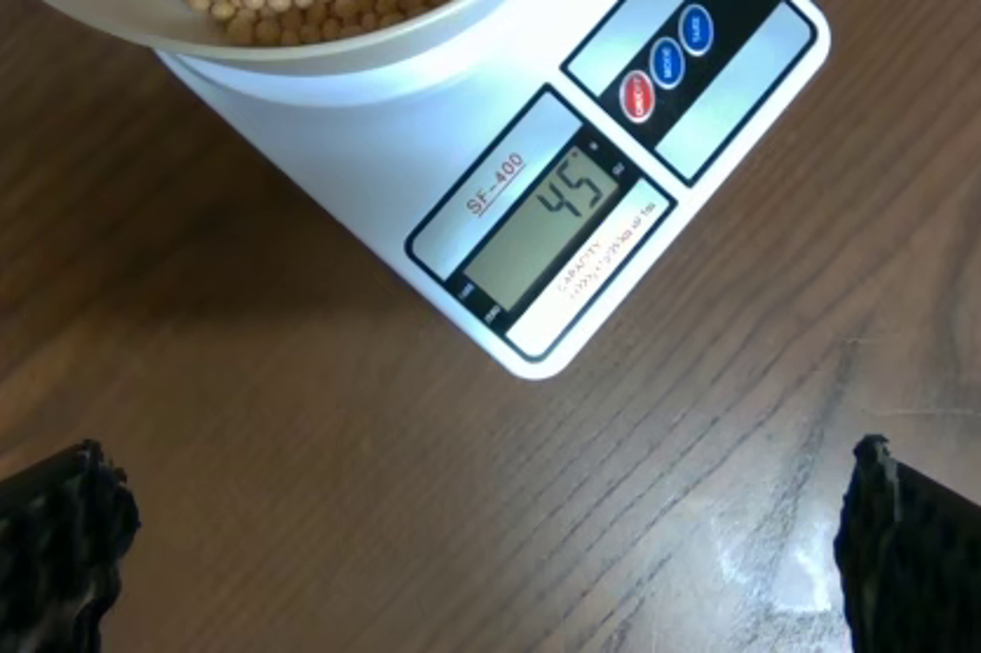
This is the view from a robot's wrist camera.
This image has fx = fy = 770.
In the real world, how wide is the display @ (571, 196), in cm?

1.8 cm.

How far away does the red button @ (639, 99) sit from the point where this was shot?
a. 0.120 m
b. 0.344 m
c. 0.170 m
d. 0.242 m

d. 0.242 m

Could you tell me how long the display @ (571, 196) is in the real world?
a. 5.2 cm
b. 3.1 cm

a. 5.2 cm

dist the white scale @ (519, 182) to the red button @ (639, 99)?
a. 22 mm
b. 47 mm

b. 47 mm

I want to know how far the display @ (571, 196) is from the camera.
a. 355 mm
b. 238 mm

b. 238 mm

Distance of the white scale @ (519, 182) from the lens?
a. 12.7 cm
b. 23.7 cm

b. 23.7 cm

